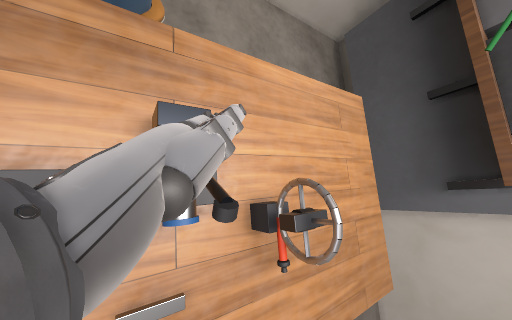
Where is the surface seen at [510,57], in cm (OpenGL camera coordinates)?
(140.9, 56.7, -109.4)

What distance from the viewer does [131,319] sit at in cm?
38.9

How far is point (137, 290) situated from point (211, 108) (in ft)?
1.551

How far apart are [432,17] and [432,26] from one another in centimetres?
7.4

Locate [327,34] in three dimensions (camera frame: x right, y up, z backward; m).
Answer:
(0.905, 1.588, -2.500)

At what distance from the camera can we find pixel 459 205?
57.16 inches

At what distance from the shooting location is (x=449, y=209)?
4.908 ft

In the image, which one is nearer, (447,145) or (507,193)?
(507,193)

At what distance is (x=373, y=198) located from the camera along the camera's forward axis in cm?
99.9

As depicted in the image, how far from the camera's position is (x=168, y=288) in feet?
1.467

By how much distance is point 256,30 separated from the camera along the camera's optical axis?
1.840m

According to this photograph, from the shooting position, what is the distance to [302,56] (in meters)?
2.165

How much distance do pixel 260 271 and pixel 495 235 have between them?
6.694 feet

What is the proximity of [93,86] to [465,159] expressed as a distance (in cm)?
212.9

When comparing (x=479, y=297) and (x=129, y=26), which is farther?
(x=479, y=297)

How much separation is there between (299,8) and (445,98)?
5.326 feet

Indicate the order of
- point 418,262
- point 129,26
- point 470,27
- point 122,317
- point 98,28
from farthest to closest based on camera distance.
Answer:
1. point 418,262
2. point 470,27
3. point 129,26
4. point 98,28
5. point 122,317

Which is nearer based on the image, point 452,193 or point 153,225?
point 153,225

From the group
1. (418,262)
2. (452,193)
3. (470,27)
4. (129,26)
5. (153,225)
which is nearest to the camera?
(153,225)

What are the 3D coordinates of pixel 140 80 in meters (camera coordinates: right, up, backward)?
(-0.285, 0.196, -0.487)

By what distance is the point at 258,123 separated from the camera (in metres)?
0.670

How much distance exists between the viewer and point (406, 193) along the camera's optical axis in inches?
67.93

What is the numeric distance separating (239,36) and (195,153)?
1944mm
